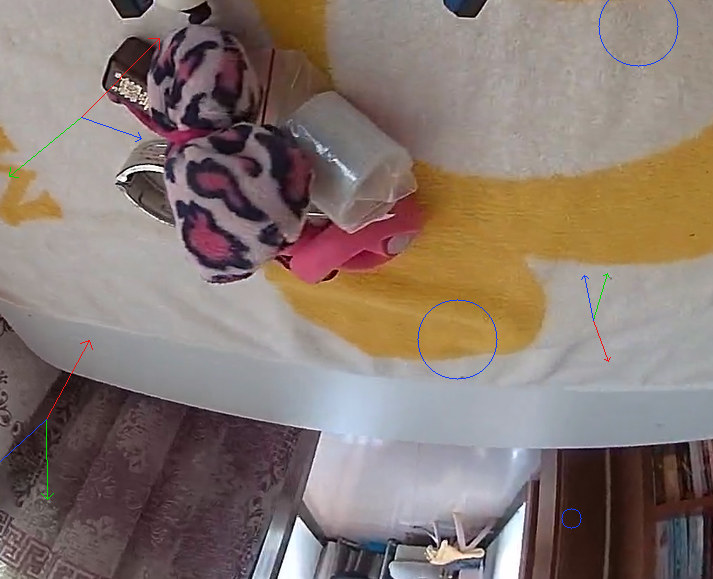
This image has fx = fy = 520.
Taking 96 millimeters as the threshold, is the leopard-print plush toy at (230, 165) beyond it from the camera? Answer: yes
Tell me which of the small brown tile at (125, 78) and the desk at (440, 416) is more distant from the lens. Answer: The desk sits farther back.
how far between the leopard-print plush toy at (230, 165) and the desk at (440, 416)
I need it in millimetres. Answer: Around 331 millimeters.
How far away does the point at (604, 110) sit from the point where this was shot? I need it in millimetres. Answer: 176 millimeters or so.
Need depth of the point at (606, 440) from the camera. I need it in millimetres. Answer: Looks like 446 millimeters.
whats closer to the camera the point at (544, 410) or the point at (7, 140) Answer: The point at (7, 140) is nearer the lens.
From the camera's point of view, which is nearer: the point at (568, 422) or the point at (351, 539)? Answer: The point at (568, 422), I think.
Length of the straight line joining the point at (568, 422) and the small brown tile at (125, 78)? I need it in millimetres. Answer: Around 412 millimeters.
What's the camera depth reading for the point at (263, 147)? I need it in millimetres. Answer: Estimated at 150 millimeters.
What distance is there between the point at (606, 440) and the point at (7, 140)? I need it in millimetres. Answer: Roughly 535 millimeters.
